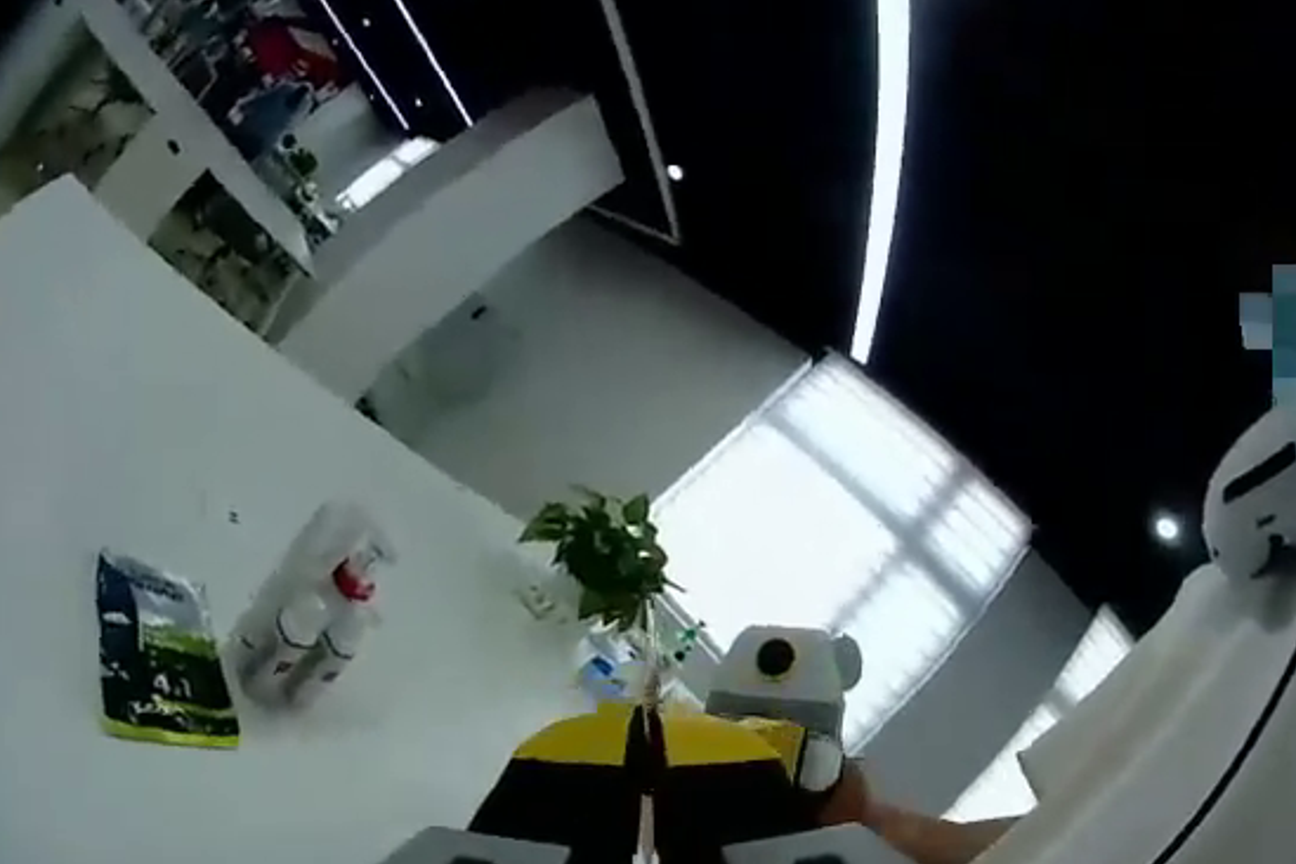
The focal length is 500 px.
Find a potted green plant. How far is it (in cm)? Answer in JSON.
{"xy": [603, 537], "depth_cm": 111.0}
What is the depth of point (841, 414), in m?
2.691
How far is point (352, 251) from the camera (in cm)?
214.4
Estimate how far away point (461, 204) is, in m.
2.248
